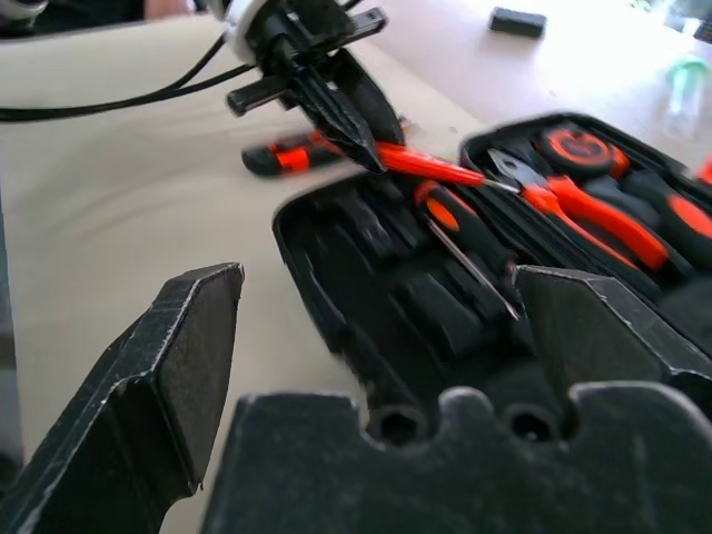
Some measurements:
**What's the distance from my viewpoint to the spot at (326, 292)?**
roughly 24.0 cm

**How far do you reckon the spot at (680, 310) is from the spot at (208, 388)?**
roughly 24.6 cm

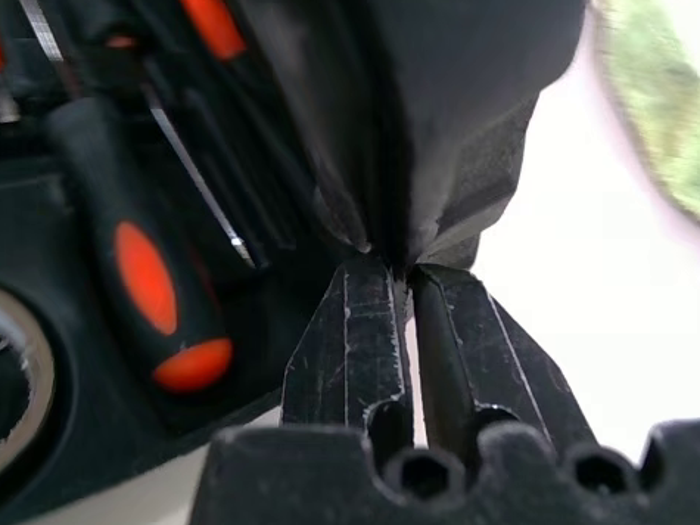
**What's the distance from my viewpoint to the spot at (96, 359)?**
roughly 13.6 cm

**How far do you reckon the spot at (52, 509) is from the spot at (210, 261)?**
roughly 7.0 cm

